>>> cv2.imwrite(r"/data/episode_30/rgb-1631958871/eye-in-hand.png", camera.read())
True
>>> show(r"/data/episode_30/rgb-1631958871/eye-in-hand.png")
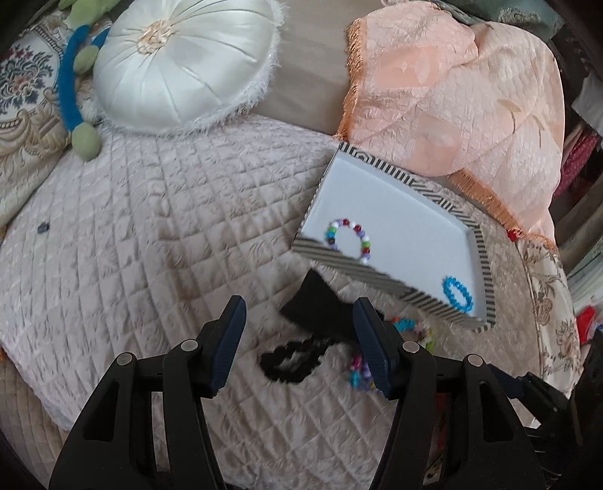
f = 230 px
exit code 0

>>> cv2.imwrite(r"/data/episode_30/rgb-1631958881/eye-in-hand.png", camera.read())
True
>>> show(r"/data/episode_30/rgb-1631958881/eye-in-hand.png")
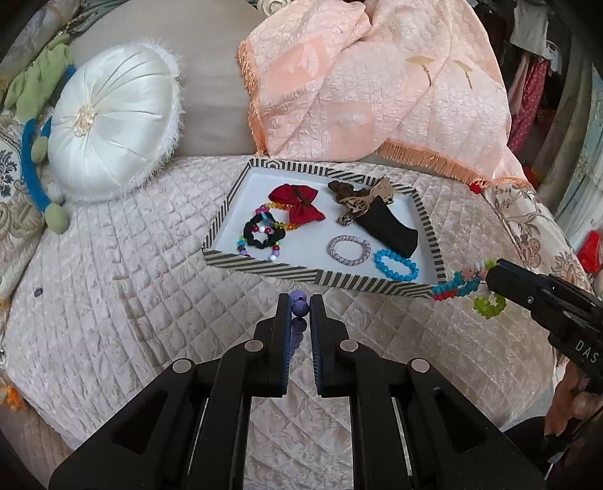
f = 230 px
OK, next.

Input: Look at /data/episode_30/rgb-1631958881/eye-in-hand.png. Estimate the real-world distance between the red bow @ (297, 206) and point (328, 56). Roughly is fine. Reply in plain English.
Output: About 34 cm.
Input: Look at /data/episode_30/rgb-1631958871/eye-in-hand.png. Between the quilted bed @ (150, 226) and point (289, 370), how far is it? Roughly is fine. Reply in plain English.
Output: It's about 22 cm.
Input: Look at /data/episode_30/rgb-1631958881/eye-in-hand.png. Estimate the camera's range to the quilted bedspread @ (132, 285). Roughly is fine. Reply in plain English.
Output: It's 26 cm away.
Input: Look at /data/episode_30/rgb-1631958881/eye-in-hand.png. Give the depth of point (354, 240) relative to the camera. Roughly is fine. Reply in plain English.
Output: The depth is 35 cm.
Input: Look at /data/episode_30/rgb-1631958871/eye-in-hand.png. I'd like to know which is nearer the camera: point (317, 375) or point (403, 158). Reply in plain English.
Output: Point (317, 375) is nearer the lens.
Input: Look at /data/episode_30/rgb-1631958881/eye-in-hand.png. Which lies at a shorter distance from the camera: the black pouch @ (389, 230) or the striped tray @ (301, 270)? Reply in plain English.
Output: Closer: the striped tray
